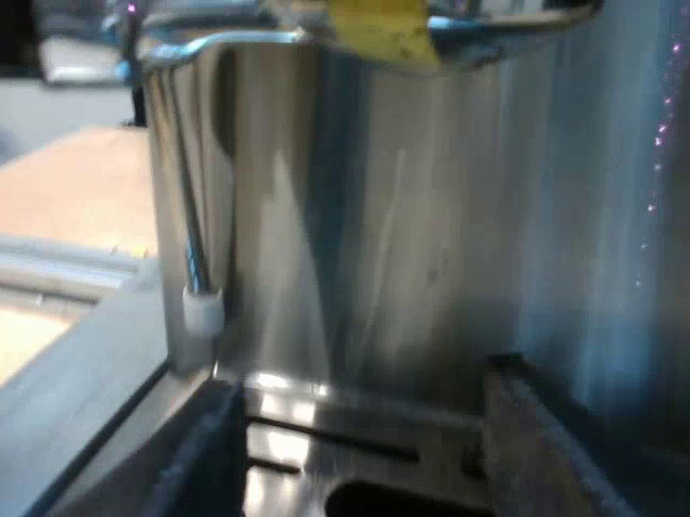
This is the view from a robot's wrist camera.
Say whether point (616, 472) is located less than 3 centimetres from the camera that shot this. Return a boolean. False
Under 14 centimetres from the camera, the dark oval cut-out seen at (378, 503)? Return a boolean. False
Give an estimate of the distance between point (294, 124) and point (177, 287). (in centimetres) 7.7 centimetres
